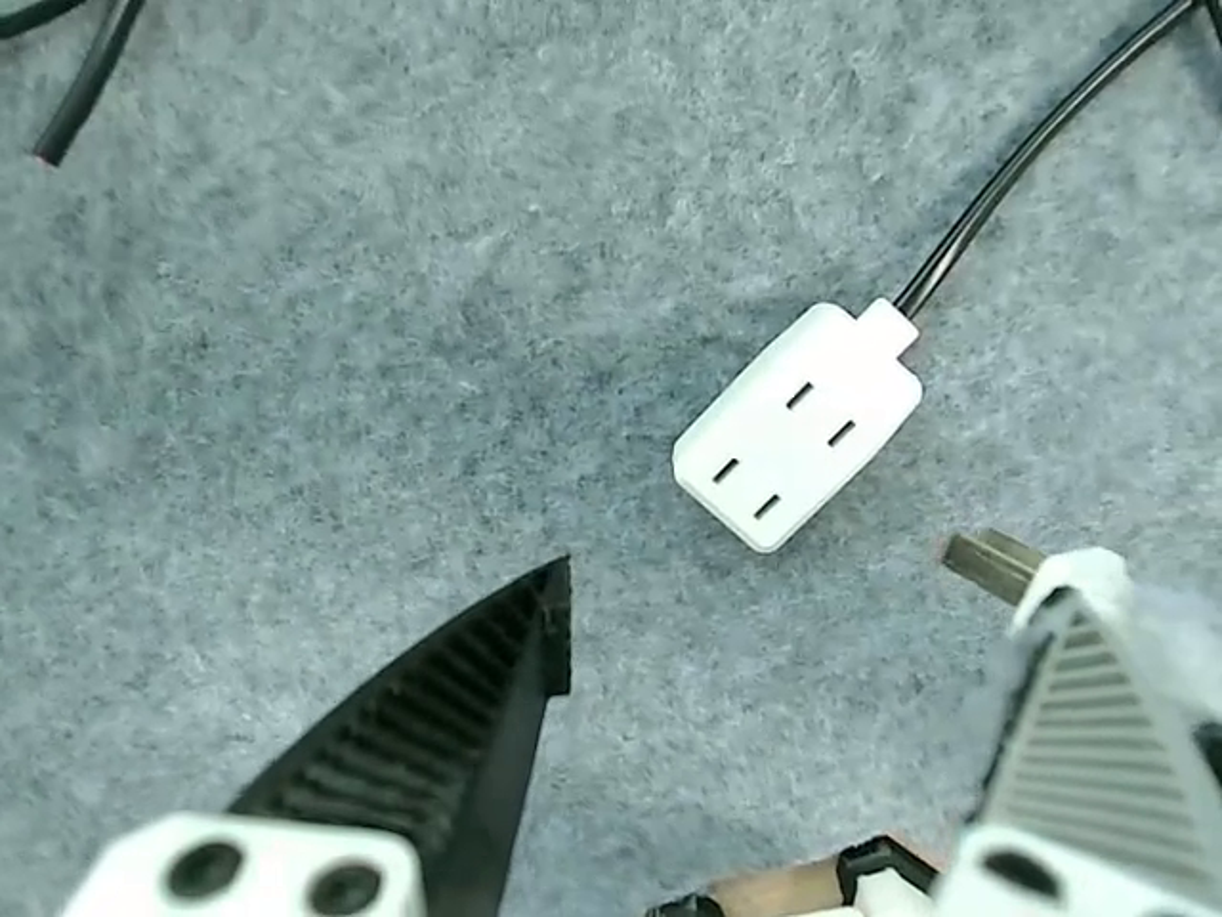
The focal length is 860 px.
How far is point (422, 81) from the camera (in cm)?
17.9
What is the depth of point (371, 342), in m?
0.20
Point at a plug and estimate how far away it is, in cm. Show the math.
Pixel: (804, 419)
Edge pixels: (710, 510), (903, 317)
Size in pixels = √((903 − 710)² + (510 − 317)²) = 273 px
Physical size ≈ 5.6 cm
Distance from the camera = focal length × physical size / size in pixels = 860 × 5.6 / 273 = 17.6 cm
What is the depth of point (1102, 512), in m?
0.20
